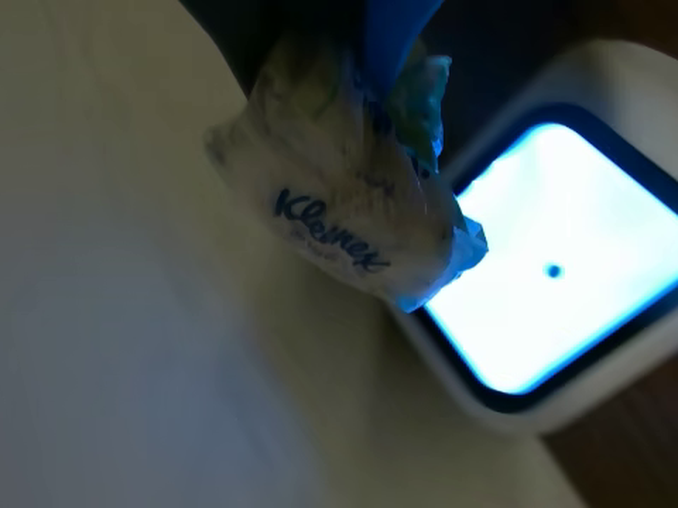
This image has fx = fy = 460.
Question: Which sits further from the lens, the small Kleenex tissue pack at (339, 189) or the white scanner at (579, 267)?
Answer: The white scanner.

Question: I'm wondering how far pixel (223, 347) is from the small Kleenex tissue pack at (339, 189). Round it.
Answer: 12 cm.

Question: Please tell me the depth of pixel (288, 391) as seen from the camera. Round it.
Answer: 18 cm.

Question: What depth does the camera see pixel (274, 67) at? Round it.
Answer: 7 cm.

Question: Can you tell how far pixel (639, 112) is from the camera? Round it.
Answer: 13 cm.

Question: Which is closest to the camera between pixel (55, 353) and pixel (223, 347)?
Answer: Pixel (55, 353).

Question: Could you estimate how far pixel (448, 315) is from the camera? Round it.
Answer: 16 cm.

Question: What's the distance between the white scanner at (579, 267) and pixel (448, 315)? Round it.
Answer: 4 cm.

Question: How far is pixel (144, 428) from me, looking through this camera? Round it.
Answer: 15 cm.

